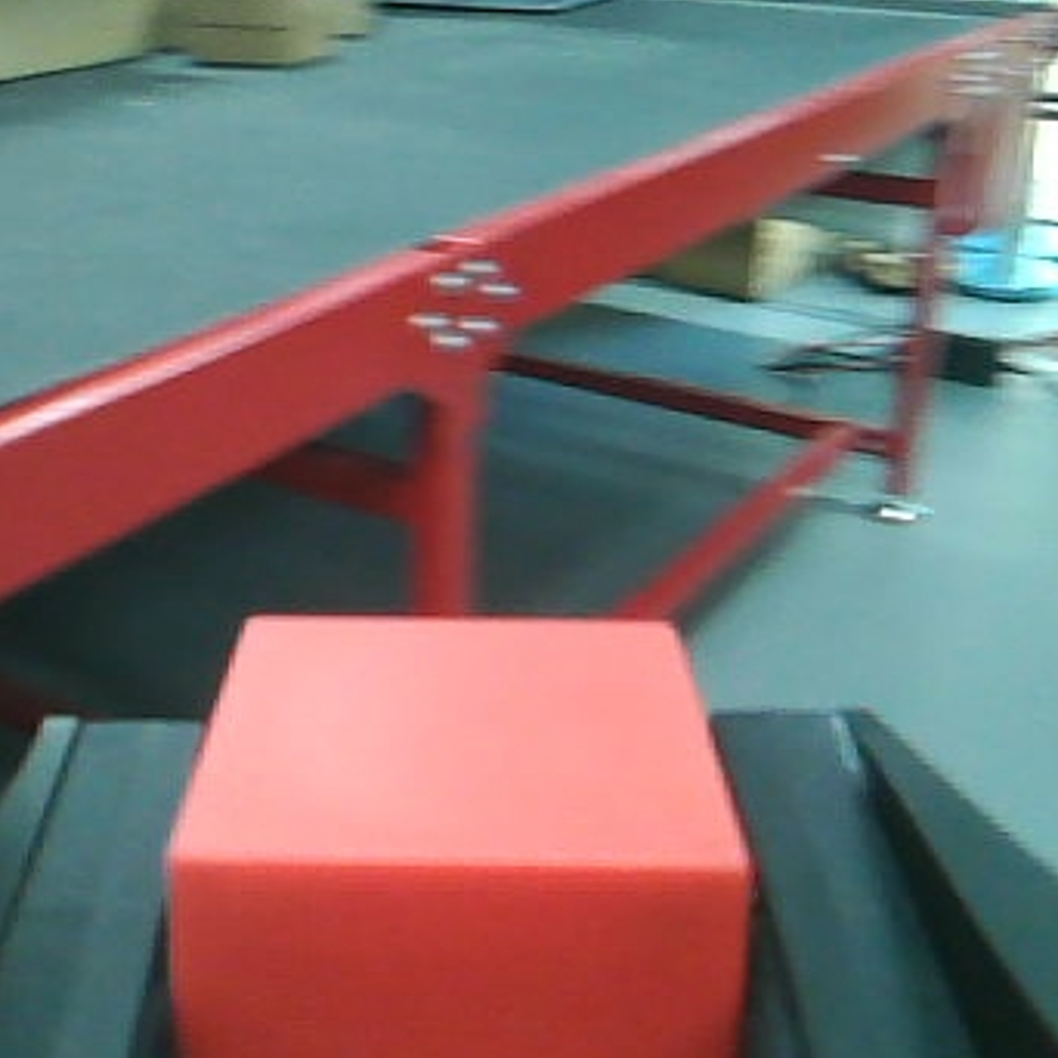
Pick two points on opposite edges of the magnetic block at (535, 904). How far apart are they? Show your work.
True size ≈ 2.4 cm
Opposite edges: (168, 904), (750, 904)
Size in pixels = 750 − 168 = 582 px
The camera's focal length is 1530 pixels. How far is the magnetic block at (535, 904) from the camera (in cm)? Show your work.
Distance from the camera = focal length × true size / size in pixels = 1530 × 2.4 / 582 = 6.3 cm
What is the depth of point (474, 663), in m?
0.086
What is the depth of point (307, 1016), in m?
0.064
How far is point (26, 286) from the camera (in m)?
1.016
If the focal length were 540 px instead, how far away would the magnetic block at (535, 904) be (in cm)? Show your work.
Distance from the camera = focal length × true size / size in pixels = 540 × 2.4 / 582 = 2.2 cm
